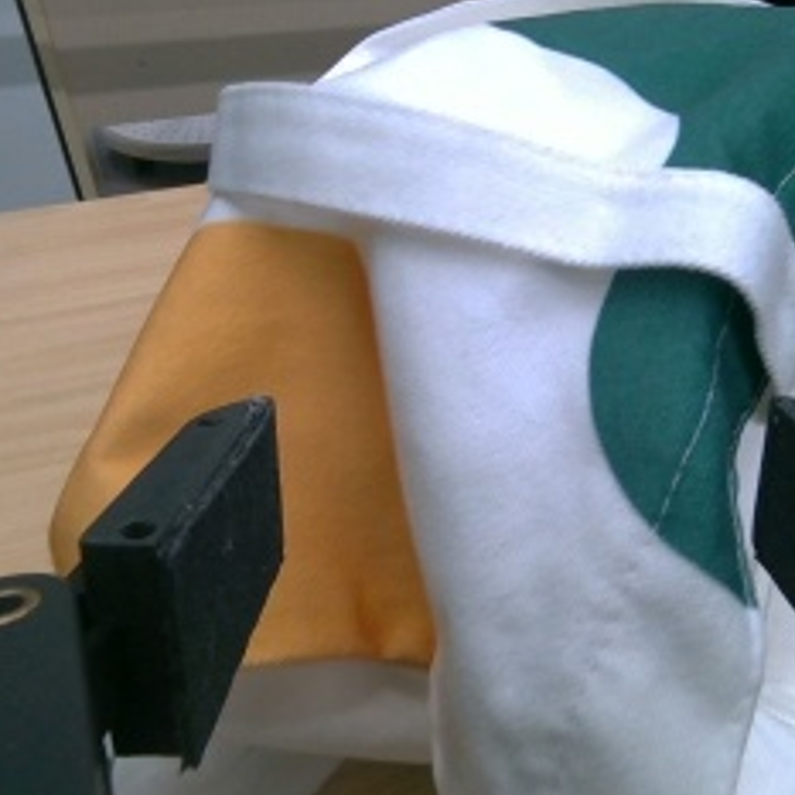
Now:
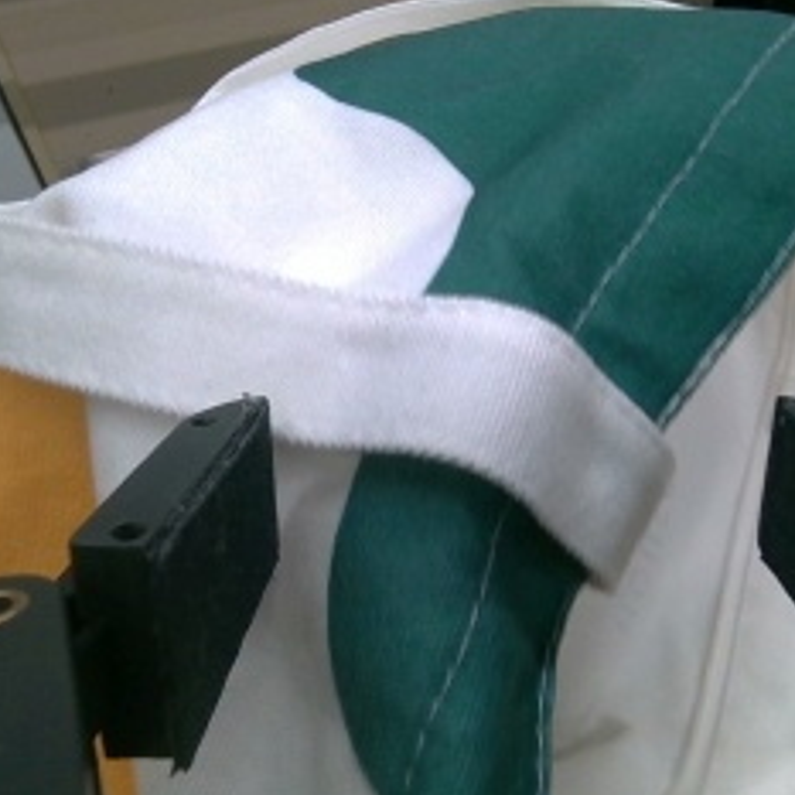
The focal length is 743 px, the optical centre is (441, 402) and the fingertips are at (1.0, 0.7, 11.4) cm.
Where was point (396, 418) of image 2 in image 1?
[662, 244]
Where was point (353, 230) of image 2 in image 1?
[579, 132]
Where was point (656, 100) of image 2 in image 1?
out of view
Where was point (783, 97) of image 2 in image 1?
out of view
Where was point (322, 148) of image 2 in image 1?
[536, 78]
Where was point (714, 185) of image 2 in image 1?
out of view
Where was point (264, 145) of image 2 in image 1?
[489, 70]
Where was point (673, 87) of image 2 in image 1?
out of view
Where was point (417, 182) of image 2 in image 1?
[620, 108]
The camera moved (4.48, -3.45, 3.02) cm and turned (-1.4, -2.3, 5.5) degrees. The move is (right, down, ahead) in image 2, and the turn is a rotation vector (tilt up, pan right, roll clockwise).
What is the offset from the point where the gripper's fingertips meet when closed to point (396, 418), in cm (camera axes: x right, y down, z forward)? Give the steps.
In image 1: (662, 244)
Lens distortion: small
Corrected for the turn = (662, 244) rotated by (1.4, 2.3, -5.5) degrees = (679, 201)
Parallax in x = 679 - 396 = 283 px
Pixels from centre = 679 - 441 = 238 px
Depth = (focal length × move right - pixels from centre × move ahead) / parallax = (743 × 4.48 - 238 × 3.02) / 283 = (3328.64 - 718.76) / 283 = 2609.88 / 283 = 9.2 cm
Right of the camera = (x - centre x) × depth / focal length = (396 - 441) × 9.2 / 743 = -0.6 cm
Down from the camera = (y - centre y) × depth / focal length = (418 - 402) × 9.2 / 743 = 0.2 cm
From the fingertips = (right, down, depth) - fingertips = (-0.6, 0.2, 9.2) - (1.0, 0.7, 11.4) = (-1.6, -0.5, -2.2) cm
Is that point where the fingertips would close? maybe
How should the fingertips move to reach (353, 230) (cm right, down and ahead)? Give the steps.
In image 1: (579, 132)
Lens distortion: small
Corrected for the turn = (579, 132) rotated by (1.4, 2.3, -5.5) degrees = (584, 95)
Parallax in x = 584 - 353 = 231 px
Pixels from centre = 584 - 441 = 143 px
Depth = (focal length × move right - pixels from centre × move ahead) / parallax = (743 × 4.48 - 143 × 3.02) / 231 = (3328.64 - 431.86) / 231 = 2896.78 / 231 = 12.5 cm
Right of the camera = (x - centre x) × depth / focal length = (353 - 441) × 12.5 / 743 = -1.5 cm
Down from the camera = (y - centre y) × depth / focal length = (230 - 402) × 12.5 / 743 = -2.9 cm
From the fingertips = (right, down, depth) - fingertips = (-1.5, -2.9, 12.5) - (1.0, 0.7, 11.4) = (-2.5, -3.6, 1.1) cm
Is that point where the fingertips would close? no
